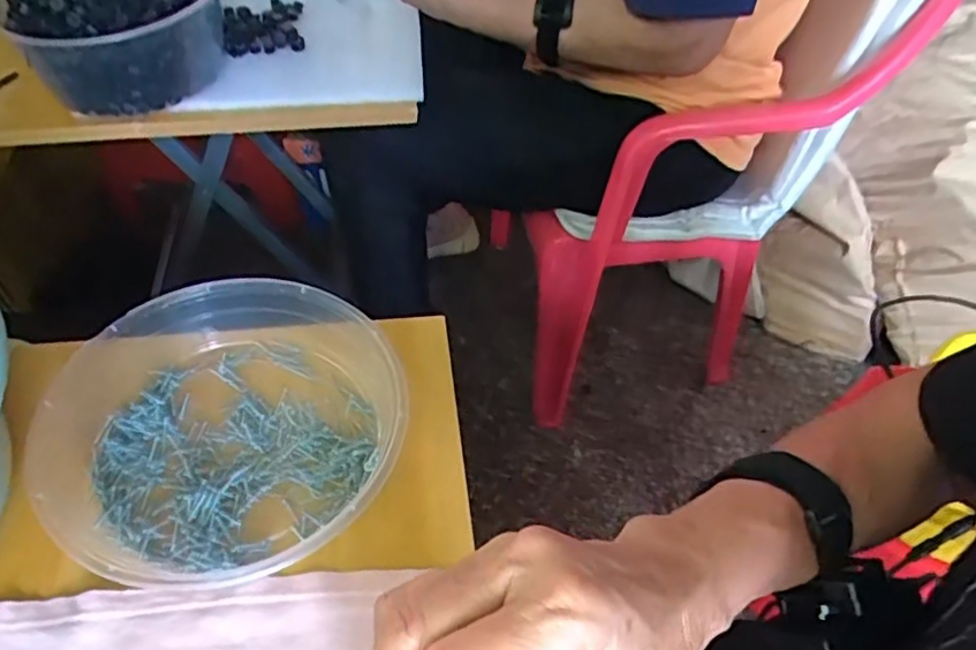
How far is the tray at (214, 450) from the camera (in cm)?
39.0
